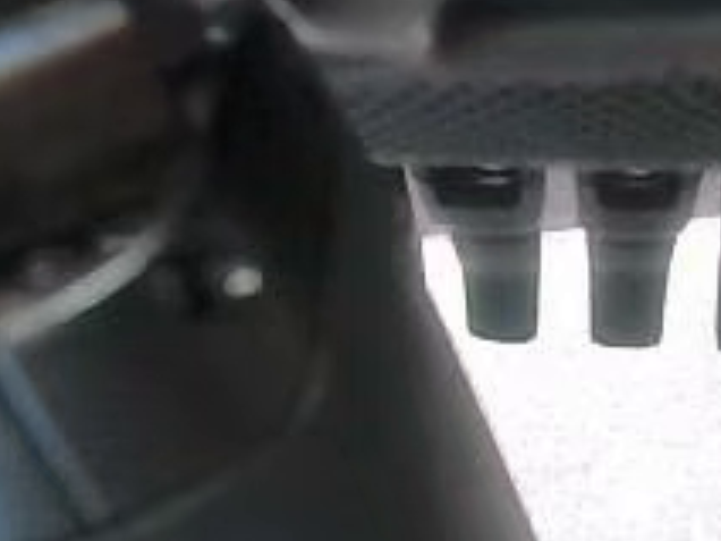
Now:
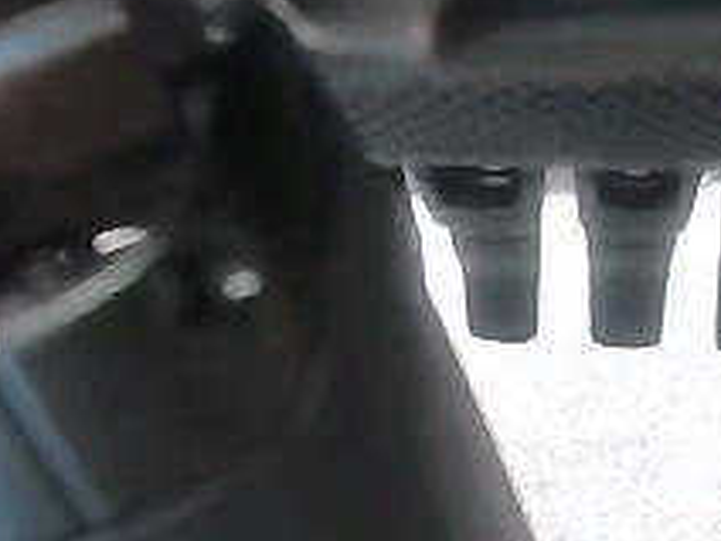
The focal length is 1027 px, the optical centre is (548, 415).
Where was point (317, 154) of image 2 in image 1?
on the gripper
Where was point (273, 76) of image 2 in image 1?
on the gripper
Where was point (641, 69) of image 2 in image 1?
on the gripper
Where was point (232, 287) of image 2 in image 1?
on the gripper
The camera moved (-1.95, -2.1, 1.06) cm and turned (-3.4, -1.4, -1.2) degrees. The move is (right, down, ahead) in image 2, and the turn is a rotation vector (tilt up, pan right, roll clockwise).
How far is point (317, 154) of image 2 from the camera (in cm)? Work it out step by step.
Match in image 1: it moves with the camera, so can't triangulate
Estimated depth ≈ 6.3 cm
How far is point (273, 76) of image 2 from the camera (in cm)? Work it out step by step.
Match in image 1: it moves with the camera, so can't triangulate
Estimated depth ≈ 6.1 cm
